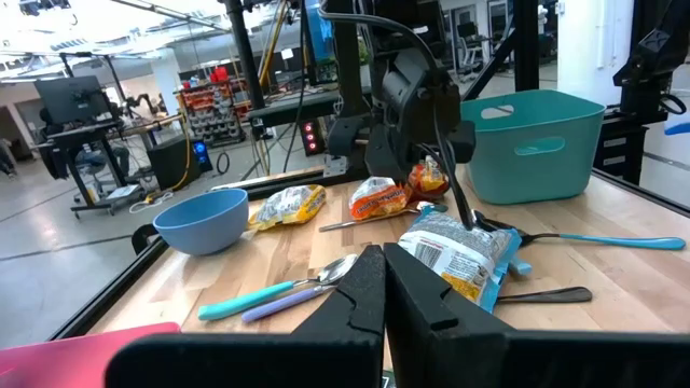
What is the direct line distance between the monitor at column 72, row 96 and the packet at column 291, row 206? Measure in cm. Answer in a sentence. The distance of the monitor at column 72, row 96 from the packet at column 291, row 206 is about 350.4 cm.
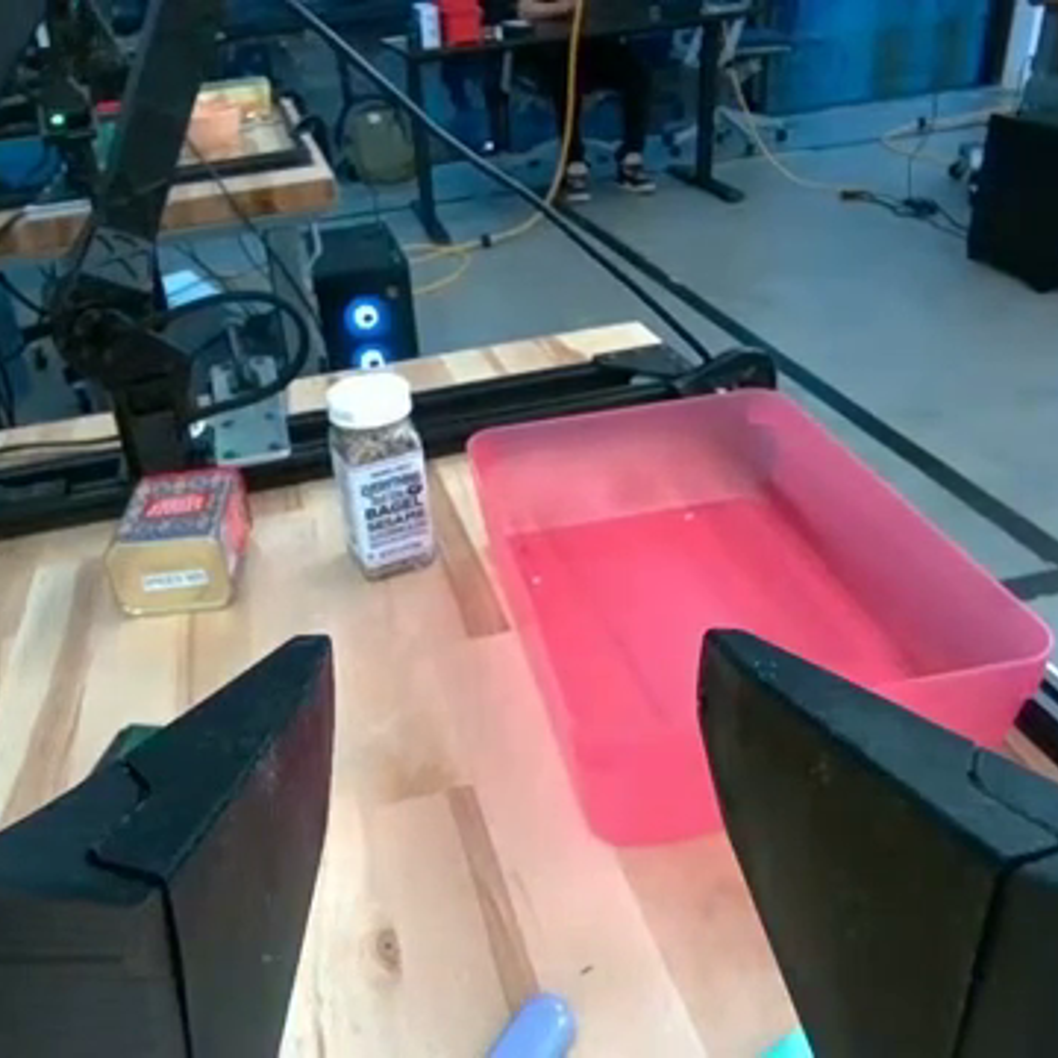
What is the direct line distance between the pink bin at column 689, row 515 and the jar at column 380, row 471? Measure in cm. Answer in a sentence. The distance of the pink bin at column 689, row 515 from the jar at column 380, row 471 is about 20.6 cm.
